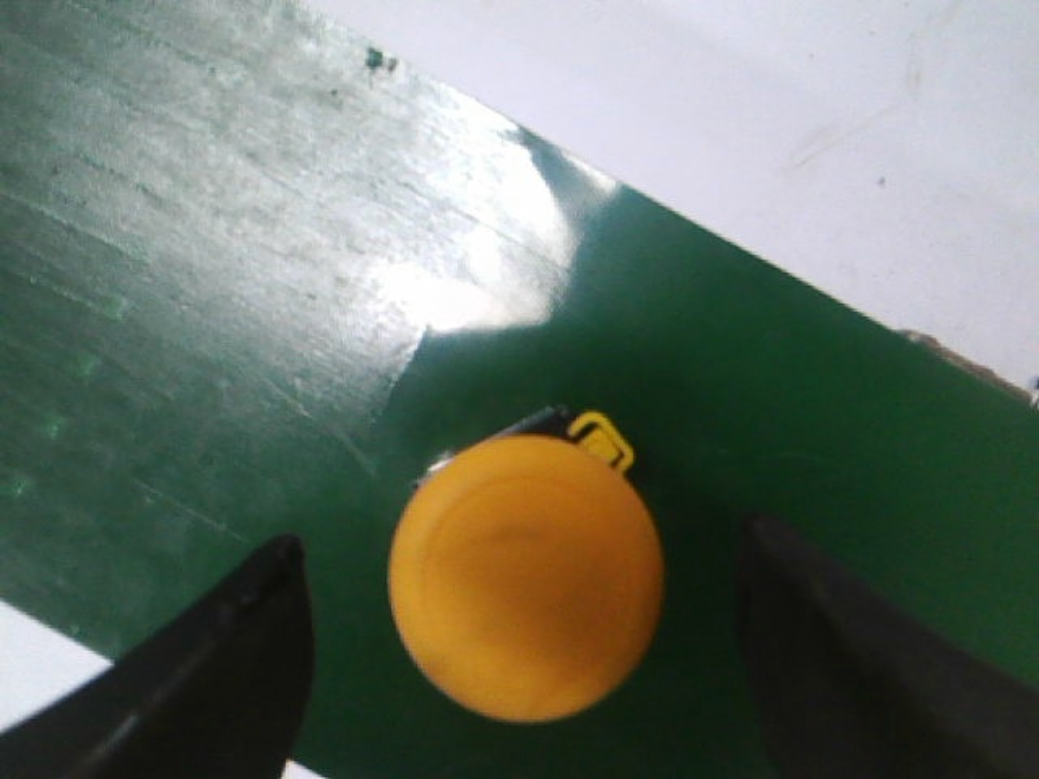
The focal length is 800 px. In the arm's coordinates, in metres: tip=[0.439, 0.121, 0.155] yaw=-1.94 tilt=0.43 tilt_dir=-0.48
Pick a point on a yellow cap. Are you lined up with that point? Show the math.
Yellow cap: at (528, 560)
Spot straight below the gripper: (535, 590)
Gap right in the image: about -0.002 m
Gap up in the image: about 0.005 m
Image right, in the arm's axes = (cos(yaw), sin(yaw)) = (cos(-1.94), sin(-1.94)) = (-0.361, -0.933)
Image up, in the arm's axes = (-sin(yaw), cos(yaw)) = (0.933, -0.361)
Move = gap right * image right + gap up * image up = -0.002 * (-0.361, -0.933) + 0.005 * (0.933, -0.361) = (0.005, 0.000) m
Goal = tip + move = (0.439, 0.121) + (0.005, 0.000) = (0.444, 0.121) m
Length of the move = sqrt(0.005^2 + 0.000^2) = 0.005 m
Lined up (within 0.02 m)? 0.005 < 0.02, so yes
